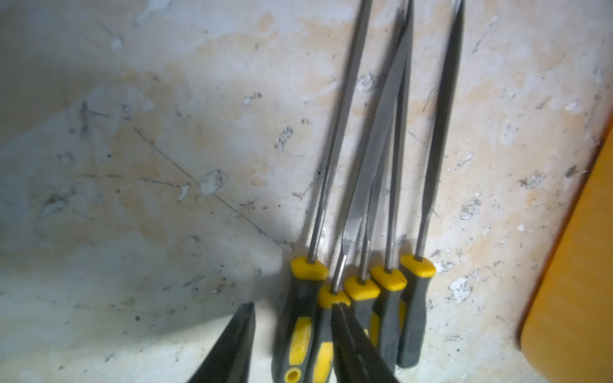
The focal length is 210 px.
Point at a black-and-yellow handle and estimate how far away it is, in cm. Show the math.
Pixel: (297, 321)
Edge pixels: (280, 317), (313, 325)
Size in the image = sqrt((313 - 280)^2 + (325 - 317)^2) = 34 px
Physical size ≈ 1.6 cm
Distance from the camera = focal length * physical size / size in the image = 210 * 1.6 / 34 = 9.9 cm
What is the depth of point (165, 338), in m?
0.094
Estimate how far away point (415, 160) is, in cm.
10.9
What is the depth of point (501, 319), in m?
0.170
